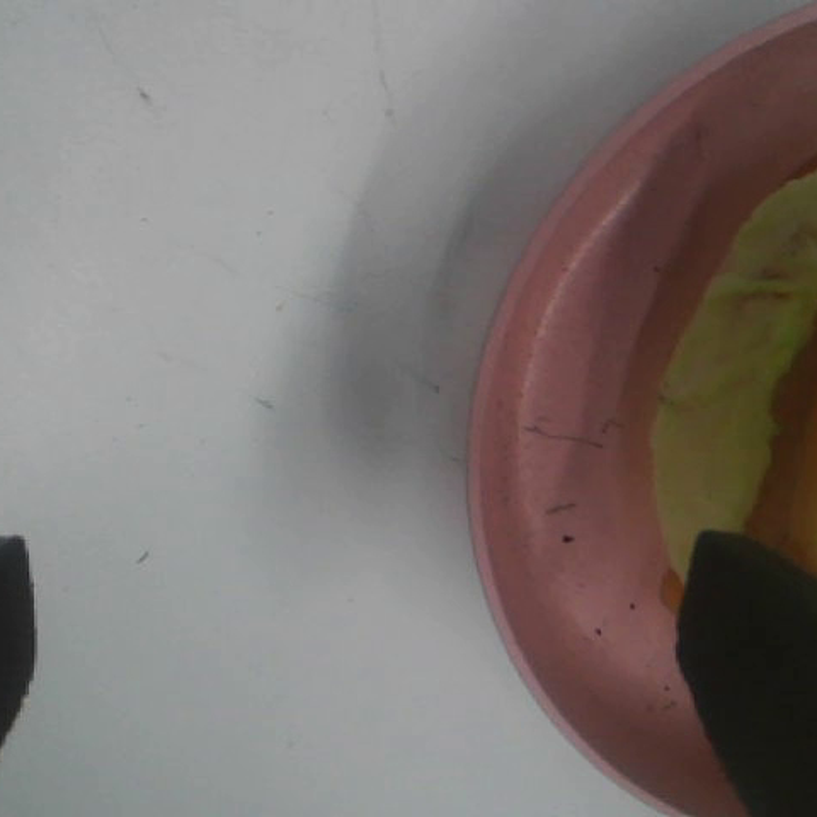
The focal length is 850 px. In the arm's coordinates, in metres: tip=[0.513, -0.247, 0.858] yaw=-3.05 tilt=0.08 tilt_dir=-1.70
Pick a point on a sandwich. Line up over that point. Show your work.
Sandwich: at (739, 373)
Where the gripper would land: (340, 381)
Error right in the picture: about 0.092 m
Error up in the picture: about 0.010 m
Picture right, in the arm's axes = (cos(yaw), sin(yaw)) = (cos(-3.05), sin(-3.05)) = (-0.996, -0.091)
Picture up, in the arm's axes = (-sin(yaw), cos(yaw)) = (0.091, -0.996)
Move = error right * picture right + error up * picture up = 0.092 * (-0.996, -0.091) + 0.010 * (0.091, -0.996) = (-0.091, -0.018) m
New position = tip + move = (0.513, -0.247) + (-0.091, -0.018) = (0.422, -0.265) m
Distance to move = sqrt((-0.091)^2 + (-0.018)^2) = 0.093 m
Lined up before the move (within 0.02 m)? 0.093 >= 0.02, so no
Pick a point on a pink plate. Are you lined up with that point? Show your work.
Pink plate: at (562, 511)
Where the gripper would land: (340, 381)
Error right in the picture: about 0.060 m
Error up in the picture: about -0.035 m
Picture right, in the arm's axes = (cos(yaw), sin(yaw)) = (cos(-3.05), sin(-3.05)) = (-0.996, -0.091)
Picture up, in the arm's axes = (-sin(yaw), cos(yaw)) = (0.091, -0.996)
Move = error right * picture right + error up * picture up = 0.060 * (-0.996, -0.091) + (-0.035) * (0.091, -0.996) = (-0.063, 0.029) m
New position = tip + move = (0.513, -0.247) + (-0.063, 0.029) = (0.450, -0.218) m
Distance to move = sqrt((-0.063)^2 + 0.029^2) = 0.069 m
Lined up (within 0.02 m)? 0.069 >= 0.02, so no
